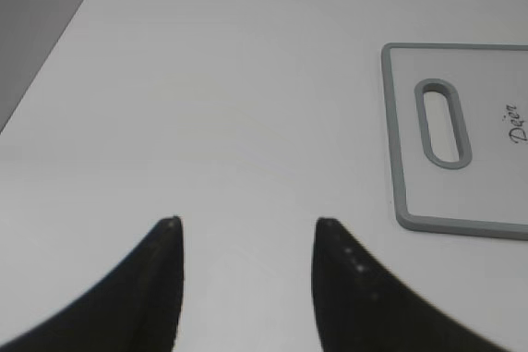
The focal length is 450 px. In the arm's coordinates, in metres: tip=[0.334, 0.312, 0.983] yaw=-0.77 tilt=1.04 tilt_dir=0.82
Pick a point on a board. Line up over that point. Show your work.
Board: pixel (398, 201)
Where the gripper would land: below the image
Error right in the image ≈ 0.118 m
Error up in the image ≈ 0.138 m
Image right, in the arm's axes = (cos(yaw), sin(yaw)) = (cos(-0.77), sin(-0.77)) = (0.718, -0.696)
Image up, in the arm's axes = (-sin(yaw), cos(yaw)) = (0.696, 0.718)
Move = error right × image right + error up × image up = 0.118 × (0.718, -0.696) + 0.138 × (0.696, 0.718) = (0.181, 0.017) m
Goal = tip + move = (0.334, 0.312) + (0.181, 0.017) = (0.515, 0.329) m
Distance to move = √(0.181² + 0.017²) = 0.182 m
Lined up before the move (within 0.02 m)? 0.182 ≥ 0.02, so no
